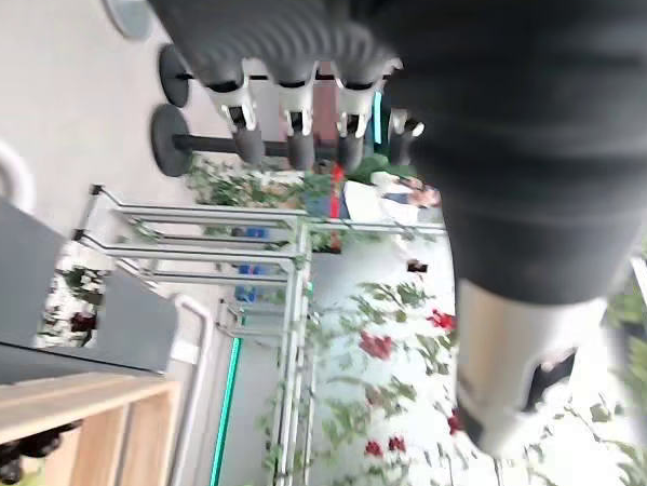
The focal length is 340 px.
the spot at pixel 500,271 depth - 7 cm
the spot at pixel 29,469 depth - 33 cm
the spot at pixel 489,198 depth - 6 cm
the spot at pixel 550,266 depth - 6 cm
